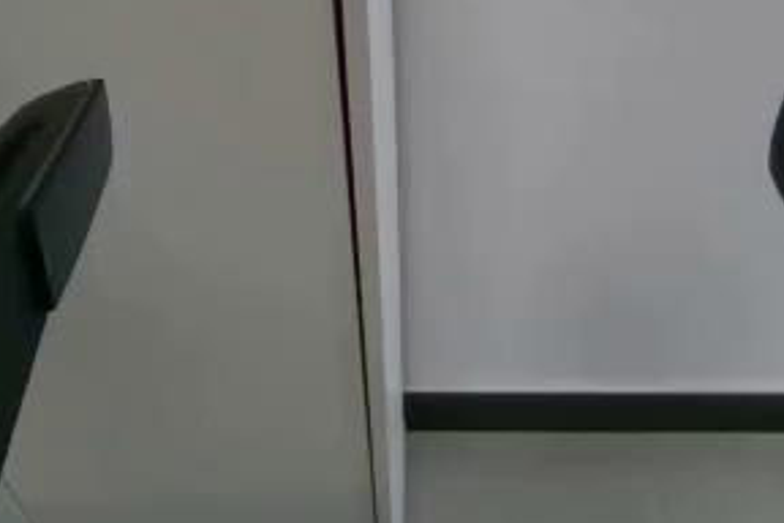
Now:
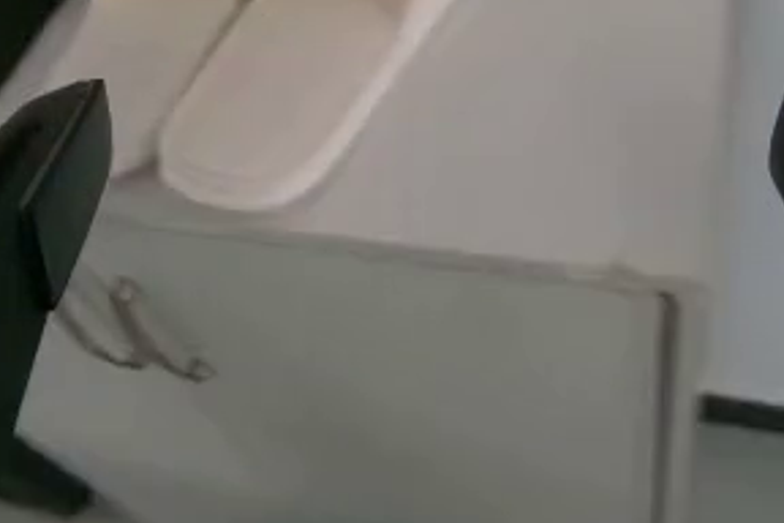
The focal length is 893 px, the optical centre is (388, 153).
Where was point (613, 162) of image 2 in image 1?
out of view
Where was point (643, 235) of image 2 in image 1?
out of view
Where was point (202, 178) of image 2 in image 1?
out of view
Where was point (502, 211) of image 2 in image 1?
out of view
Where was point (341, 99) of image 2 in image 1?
out of view
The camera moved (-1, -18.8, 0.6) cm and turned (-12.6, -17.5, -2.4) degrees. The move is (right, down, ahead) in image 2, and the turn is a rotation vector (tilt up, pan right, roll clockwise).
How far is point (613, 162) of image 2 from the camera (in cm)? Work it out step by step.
Match in image 1: out of view, so can't triangulate
Estimated depth ≈ 30.2 cm
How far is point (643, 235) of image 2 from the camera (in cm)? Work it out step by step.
Match in image 1: out of view, so can't triangulate
Estimated depth ≈ 28.2 cm
